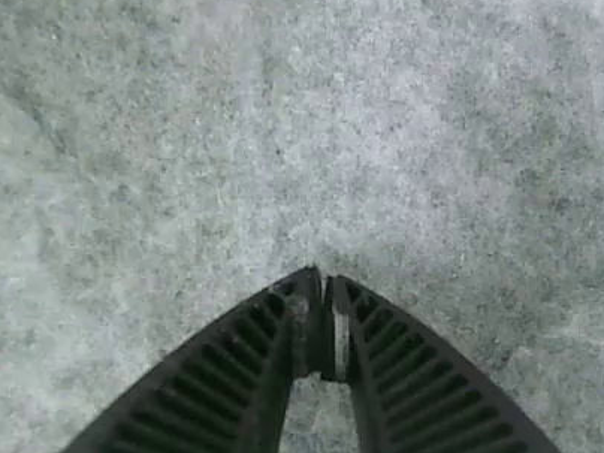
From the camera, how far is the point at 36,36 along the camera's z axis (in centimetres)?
14.3

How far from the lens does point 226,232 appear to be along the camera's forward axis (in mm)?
147

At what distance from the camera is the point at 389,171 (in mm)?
155

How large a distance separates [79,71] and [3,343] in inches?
2.19

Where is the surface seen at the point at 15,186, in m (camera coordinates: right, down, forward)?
(-0.056, -0.008, 0.139)

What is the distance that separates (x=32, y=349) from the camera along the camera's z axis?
137mm

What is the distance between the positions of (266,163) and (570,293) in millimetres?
80

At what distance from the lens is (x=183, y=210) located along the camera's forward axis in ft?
0.477

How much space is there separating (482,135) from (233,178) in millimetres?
61

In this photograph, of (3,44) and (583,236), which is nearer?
(3,44)

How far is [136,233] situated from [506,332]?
0.086 metres

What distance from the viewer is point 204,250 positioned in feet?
0.477

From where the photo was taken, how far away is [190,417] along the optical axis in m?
0.095

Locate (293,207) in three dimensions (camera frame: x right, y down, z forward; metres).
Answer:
(-0.002, -0.004, 0.150)

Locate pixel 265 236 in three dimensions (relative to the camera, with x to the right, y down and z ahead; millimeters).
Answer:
(-8, 2, 148)

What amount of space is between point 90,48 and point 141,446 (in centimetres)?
8.8

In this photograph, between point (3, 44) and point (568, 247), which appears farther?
point (568, 247)

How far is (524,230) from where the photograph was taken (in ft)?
0.526

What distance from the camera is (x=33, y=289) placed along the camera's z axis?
13.8 cm
